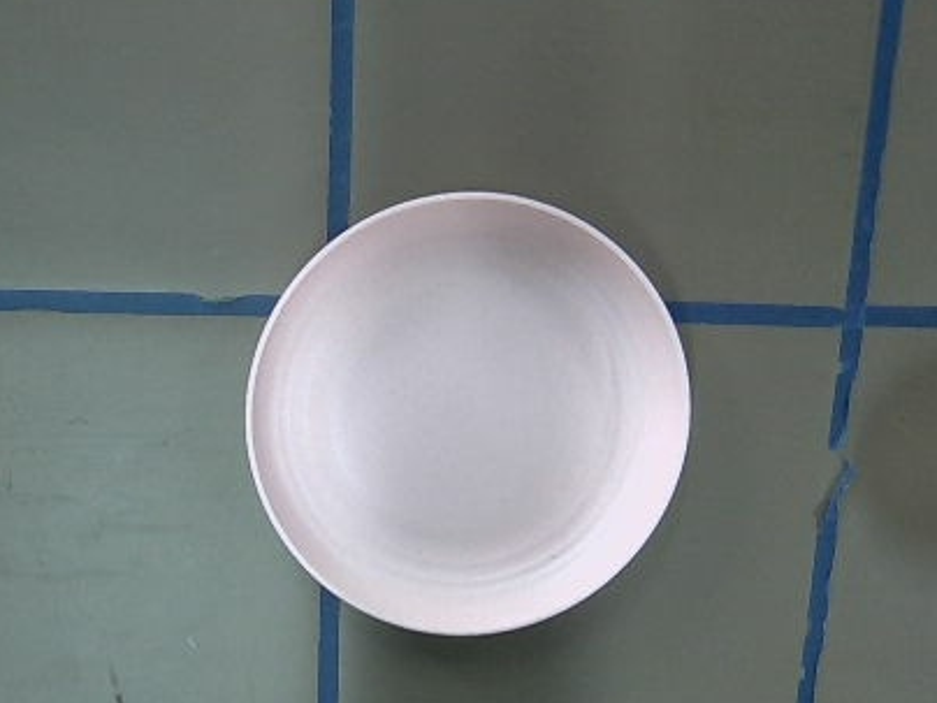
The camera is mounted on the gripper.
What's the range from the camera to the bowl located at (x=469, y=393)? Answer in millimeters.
Around 502 mm.

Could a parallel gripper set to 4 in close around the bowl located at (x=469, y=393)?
No.

